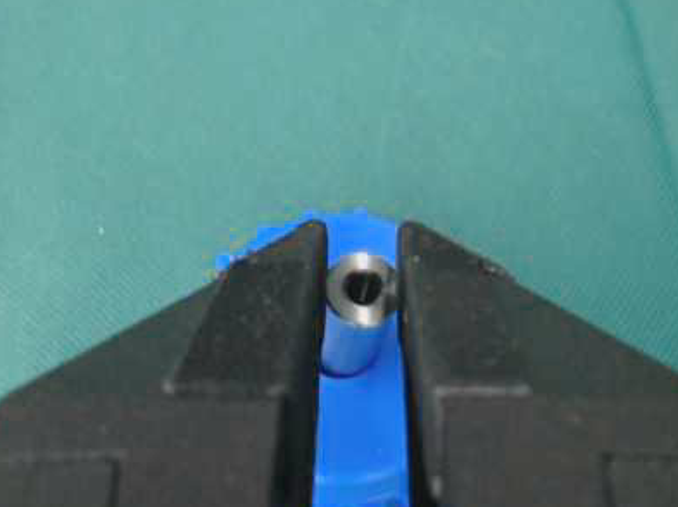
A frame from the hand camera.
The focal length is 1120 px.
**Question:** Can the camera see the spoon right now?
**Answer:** No

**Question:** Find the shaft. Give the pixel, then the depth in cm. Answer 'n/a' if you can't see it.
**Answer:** x=357, y=318, 14 centimetres

